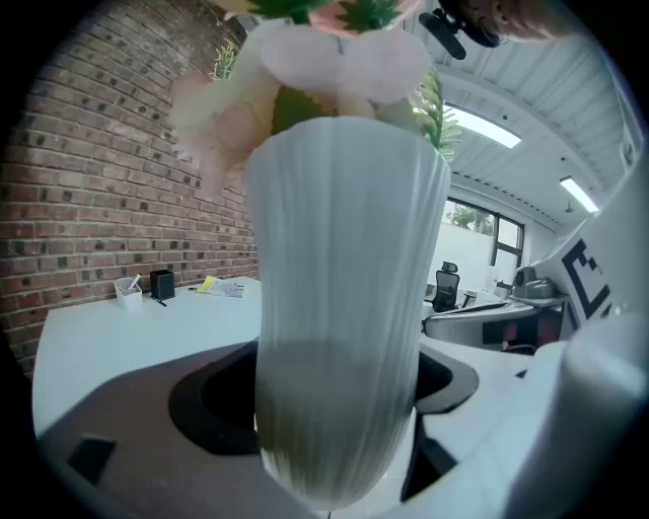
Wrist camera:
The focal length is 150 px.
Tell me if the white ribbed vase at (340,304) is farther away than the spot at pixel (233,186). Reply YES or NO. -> NO
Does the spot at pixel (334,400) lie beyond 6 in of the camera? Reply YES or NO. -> NO
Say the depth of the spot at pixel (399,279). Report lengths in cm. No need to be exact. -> 6 cm
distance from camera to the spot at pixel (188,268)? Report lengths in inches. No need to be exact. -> 28 in
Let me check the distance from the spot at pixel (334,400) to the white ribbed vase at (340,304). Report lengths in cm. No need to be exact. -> 5 cm
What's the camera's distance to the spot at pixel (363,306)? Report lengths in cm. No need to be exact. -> 6 cm
